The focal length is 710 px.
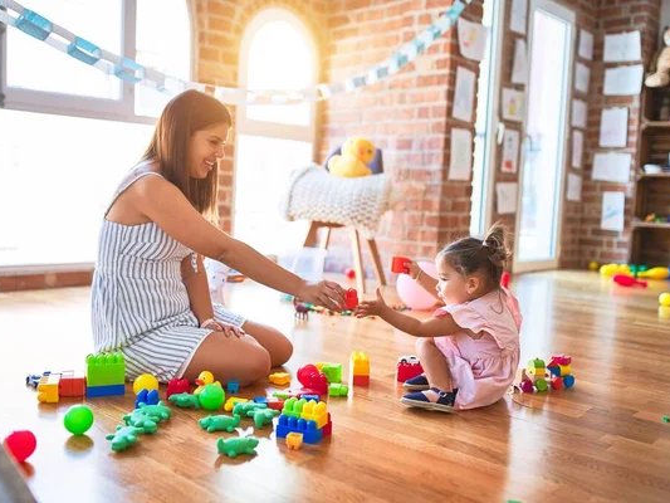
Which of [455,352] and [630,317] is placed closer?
[455,352]

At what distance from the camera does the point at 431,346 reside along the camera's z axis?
1872 mm

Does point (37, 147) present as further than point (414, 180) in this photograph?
No

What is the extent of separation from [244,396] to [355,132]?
285cm

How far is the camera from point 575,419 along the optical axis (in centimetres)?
173

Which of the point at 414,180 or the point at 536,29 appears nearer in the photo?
the point at 414,180

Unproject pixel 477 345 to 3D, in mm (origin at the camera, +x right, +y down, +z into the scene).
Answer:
(369, 243, 1850)

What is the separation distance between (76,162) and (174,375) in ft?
6.58

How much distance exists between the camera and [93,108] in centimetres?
337

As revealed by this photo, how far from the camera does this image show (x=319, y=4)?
14.6 feet

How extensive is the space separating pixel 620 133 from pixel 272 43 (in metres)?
3.04

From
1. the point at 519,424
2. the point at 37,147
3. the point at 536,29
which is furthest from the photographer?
the point at 536,29

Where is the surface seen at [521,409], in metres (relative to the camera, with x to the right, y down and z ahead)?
(0.47, 0.40, 1.80)

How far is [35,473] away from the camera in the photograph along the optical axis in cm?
122

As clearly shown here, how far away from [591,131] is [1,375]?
203 inches

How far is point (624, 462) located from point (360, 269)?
2.13 m

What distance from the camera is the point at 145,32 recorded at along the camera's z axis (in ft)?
11.8

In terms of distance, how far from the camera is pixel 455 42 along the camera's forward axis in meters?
3.91

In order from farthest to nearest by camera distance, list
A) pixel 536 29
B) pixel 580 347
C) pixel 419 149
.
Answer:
pixel 536 29 → pixel 419 149 → pixel 580 347

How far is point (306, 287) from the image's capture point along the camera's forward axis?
5.43 ft

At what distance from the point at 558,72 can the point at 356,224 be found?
115 inches

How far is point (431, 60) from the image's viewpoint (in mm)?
3961

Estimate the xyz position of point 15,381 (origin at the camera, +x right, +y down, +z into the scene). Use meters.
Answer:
(-0.81, 0.33, 1.78)
